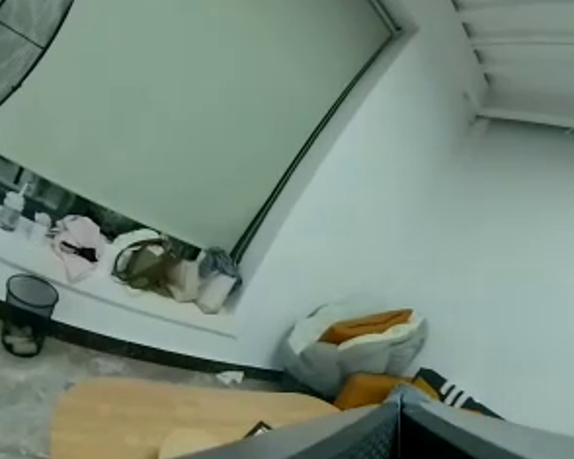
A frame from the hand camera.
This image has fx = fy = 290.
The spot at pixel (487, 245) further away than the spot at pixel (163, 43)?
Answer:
Yes.
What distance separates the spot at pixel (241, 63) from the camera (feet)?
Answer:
Estimated at 5.1 ft.
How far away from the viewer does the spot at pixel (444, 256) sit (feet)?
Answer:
6.1 ft.
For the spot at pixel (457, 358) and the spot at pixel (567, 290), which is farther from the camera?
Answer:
It would be the spot at pixel (457, 358).
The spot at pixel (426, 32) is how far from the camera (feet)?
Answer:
I'd say 5.4 ft.
